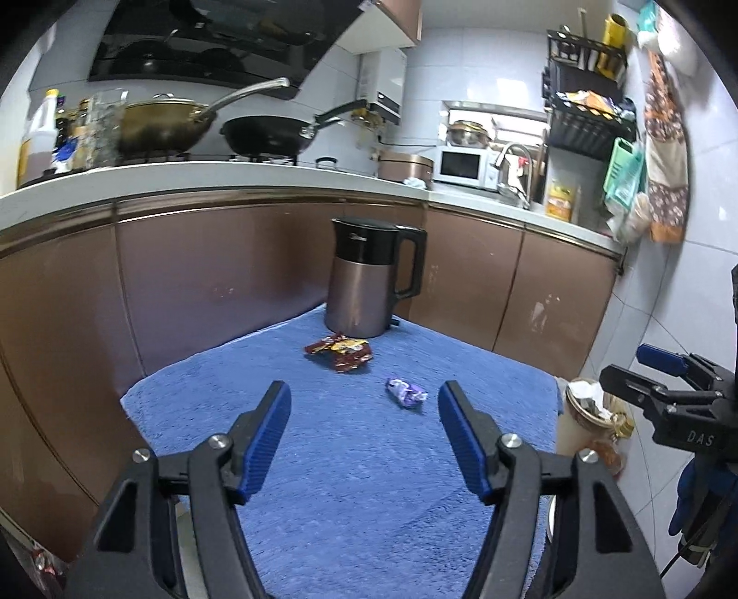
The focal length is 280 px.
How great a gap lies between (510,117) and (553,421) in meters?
1.814

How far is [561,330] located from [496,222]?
54.0 cm

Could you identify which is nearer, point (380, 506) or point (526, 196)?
point (380, 506)

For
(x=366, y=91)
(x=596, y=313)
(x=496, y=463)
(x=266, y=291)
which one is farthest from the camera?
(x=366, y=91)

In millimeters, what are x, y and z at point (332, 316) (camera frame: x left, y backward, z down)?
(71, -611, 13)

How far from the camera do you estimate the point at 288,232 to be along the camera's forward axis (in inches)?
22.61

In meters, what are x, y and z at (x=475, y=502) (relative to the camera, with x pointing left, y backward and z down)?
(-0.127, -0.252, 0.221)

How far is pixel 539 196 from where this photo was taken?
1.318m

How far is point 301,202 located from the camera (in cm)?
57.9

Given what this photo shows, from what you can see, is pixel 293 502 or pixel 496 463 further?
pixel 293 502

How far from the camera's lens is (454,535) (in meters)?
0.214

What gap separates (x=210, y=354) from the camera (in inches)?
18.16

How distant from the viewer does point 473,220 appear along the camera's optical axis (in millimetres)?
1092

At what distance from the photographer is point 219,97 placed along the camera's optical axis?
726mm

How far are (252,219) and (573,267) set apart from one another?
1.133m

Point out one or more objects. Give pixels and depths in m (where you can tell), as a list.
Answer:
- blue towel-covered table (322, 460): 0.304 m
- small waste basket (590, 414)
- red-and-gold snack wrapper (342, 351): 0.474 m
- crumpled purple wrapper (406, 392): 0.405 m
- brown-and-black electric kettle (369, 281): 0.563 m

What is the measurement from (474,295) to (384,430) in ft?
3.159

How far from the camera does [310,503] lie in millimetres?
246
